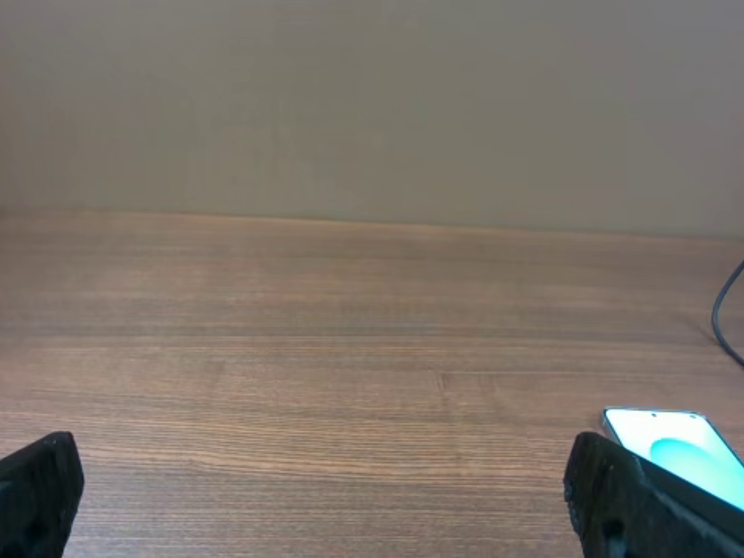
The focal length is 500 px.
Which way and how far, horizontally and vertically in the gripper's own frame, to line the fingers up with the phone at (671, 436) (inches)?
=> 8.8in right, then 6.4in down
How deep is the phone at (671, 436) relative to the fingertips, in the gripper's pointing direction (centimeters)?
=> About 17.6cm
